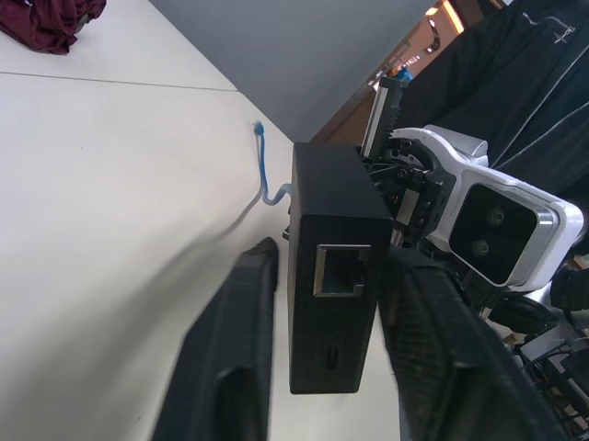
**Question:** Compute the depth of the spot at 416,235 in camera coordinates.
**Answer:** Estimated at 17.9 cm.

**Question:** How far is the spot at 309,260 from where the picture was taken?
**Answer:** About 8.7 cm.

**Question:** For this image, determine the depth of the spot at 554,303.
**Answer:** Close to 31.2 cm.

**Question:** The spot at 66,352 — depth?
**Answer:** I'd say 15.0 cm.

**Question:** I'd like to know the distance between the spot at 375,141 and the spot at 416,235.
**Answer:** Around 5.1 cm, point to point.

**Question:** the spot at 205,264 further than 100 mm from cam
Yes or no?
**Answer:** yes

